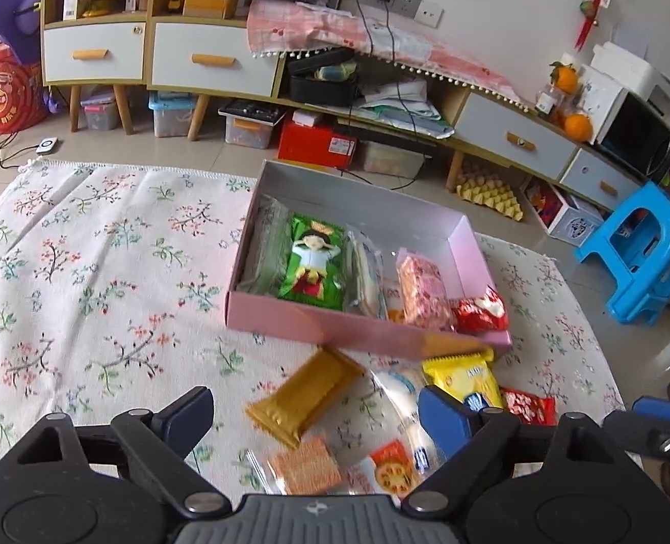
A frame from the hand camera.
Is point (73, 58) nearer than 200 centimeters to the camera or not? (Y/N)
Y

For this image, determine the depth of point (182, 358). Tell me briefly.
Estimated at 26.3 centimeters.

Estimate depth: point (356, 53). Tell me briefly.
It's 97.4 centimeters away.

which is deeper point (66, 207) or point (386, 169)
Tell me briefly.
I think point (386, 169).

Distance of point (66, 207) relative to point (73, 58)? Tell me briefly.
Just about 88.2 centimeters.

